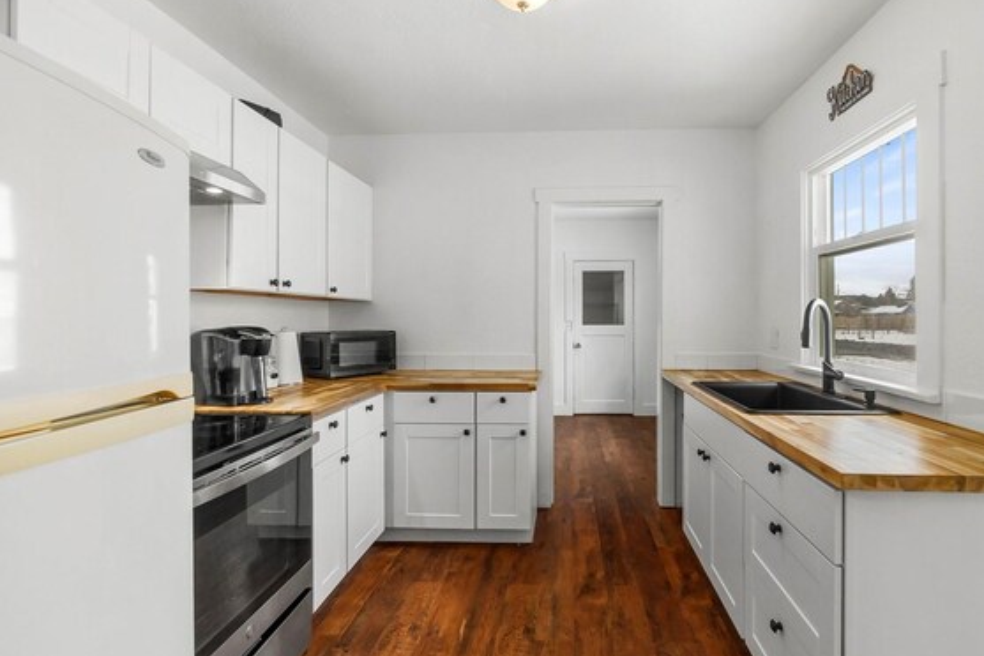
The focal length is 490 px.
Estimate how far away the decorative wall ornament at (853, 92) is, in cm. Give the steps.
Endpoints: (827, 115), (874, 78)
Actual span ≈ 25.2 cm
Span in pixels = √((874 − 827)² + (115 − 78)²) = 60 px
Depth = focal length × actual span / span in pixels = 490 × 25.2 / 60 = 205.8 cm
